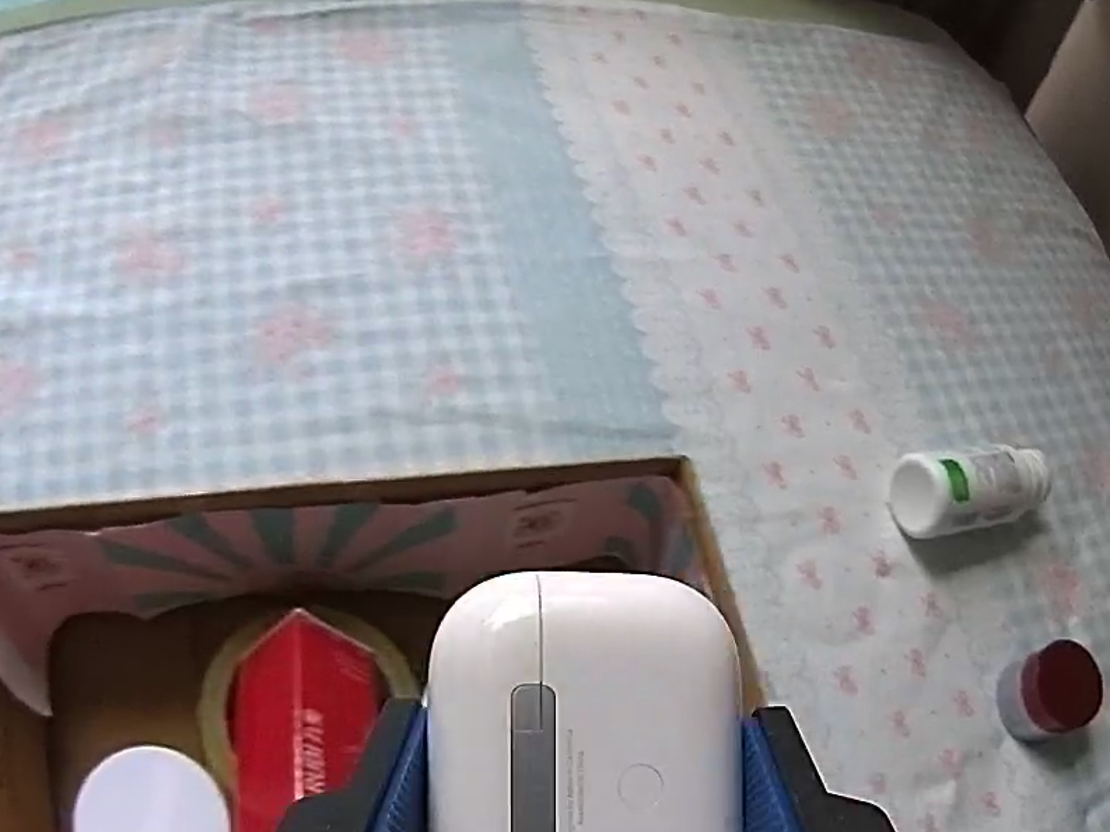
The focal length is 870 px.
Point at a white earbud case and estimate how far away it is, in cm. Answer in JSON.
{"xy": [584, 773], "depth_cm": 10.5}
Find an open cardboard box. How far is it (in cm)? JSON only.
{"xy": [10, 717], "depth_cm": 29.6}
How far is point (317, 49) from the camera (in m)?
0.552
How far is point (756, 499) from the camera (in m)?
0.475
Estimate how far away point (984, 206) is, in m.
0.638
